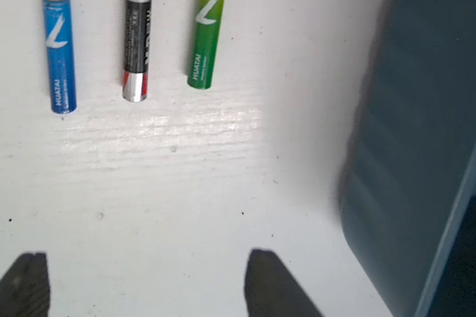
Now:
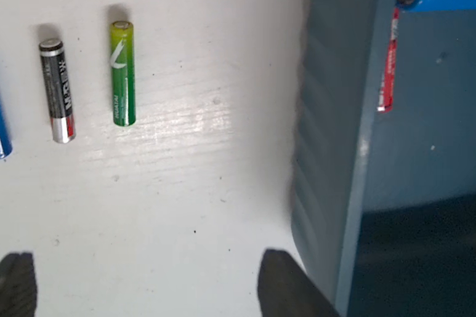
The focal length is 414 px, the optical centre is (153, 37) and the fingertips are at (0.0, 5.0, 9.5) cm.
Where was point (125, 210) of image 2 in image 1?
[177, 185]
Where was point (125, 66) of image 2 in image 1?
[214, 22]
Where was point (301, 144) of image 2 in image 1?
[371, 125]
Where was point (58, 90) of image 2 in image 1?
[141, 41]
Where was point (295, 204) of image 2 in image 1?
[354, 188]
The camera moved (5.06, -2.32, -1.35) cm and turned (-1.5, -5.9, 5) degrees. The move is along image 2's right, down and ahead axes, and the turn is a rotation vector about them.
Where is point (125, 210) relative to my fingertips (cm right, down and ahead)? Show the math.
In image 1: (177, 185)
Lens distortion: small
Without the rotation = (177, 185) rotated by (1.5, 5.9, -5) degrees = (232, 170)
Disparity in x = 232 - 125 = 107 px
Pixels from centre = 232 - 153 = 79 px
Depth = (focal length * move right - pixels from centre * move ahead) / disparity = (414 * 5.06 - 79 * (-1.35)) / 107 = (2094.84 - (-106.65)) / 107 = 2201.49 / 107 = 20.6 cm
Right of the camera: about -1.4 cm
Down from the camera: about 8.1 cm
Offset = (right, down, depth) - fingertips = (-1.4, 8.1, 20.6) - (0.0, 5.0, 9.5) = (-1.4, 3.1, 11.1) cm
Between the fingers? no
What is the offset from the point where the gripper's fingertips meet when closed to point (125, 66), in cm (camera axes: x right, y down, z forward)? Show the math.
In image 1: (214, 22)
Lens distortion: small
Without the rotation = (214, 22) rotated by (1.5, 5.9, -5) degrees = (256, 3)
Disparity in x = 256 - 125 = 131 px
Pixels from centre = 256 - 153 = 103 px
Depth = (focal length * move right - pixels from centre * move ahead) / disparity = (414 * 5.06 - 103 * (-1.35)) / 131 = (2094.84 - (-139.05)) / 131 = 2233.89 / 131 = 17.1 cm
Right of the camera = (x - centre x) * depth / focal length = (125 - 153) * 17.1 / 414 = -1.2 cm
Down from the camera = (y - centre y) * depth / focal length = (66 - 37) * 17.1 / 414 = 1.2 cm
Offset = (right, down, depth) - fingertips = (-1.2, 1.2, 17.1) - (0.0, 5.0, 9.5) = (-1.2, -3.8, 7.6) cm
Between the fingers? no
